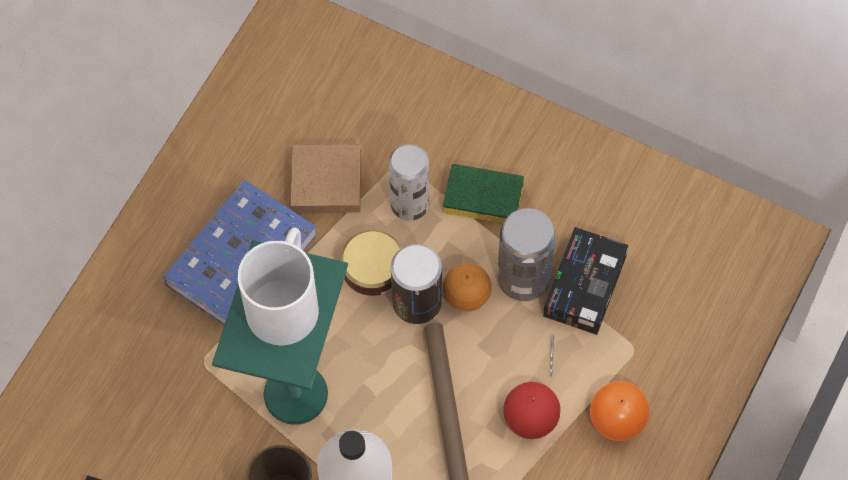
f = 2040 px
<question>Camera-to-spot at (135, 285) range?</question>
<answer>About 9.0 feet.</answer>
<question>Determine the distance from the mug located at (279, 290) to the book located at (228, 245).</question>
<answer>Straight line: 1.1 feet.</answer>
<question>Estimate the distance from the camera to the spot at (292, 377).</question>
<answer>Approximately 7.9 feet.</answer>
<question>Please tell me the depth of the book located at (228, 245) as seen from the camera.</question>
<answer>About 9.0 feet.</answer>
